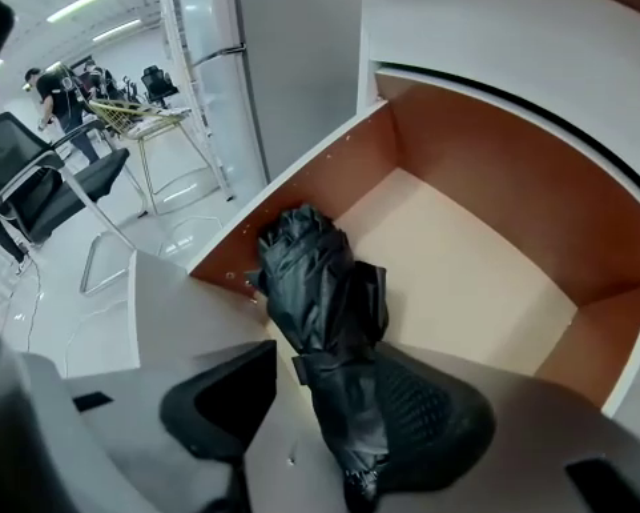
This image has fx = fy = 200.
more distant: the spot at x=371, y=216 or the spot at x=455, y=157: the spot at x=371, y=216
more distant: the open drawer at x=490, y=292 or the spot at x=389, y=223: the spot at x=389, y=223
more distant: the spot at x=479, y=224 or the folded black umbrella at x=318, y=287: the spot at x=479, y=224
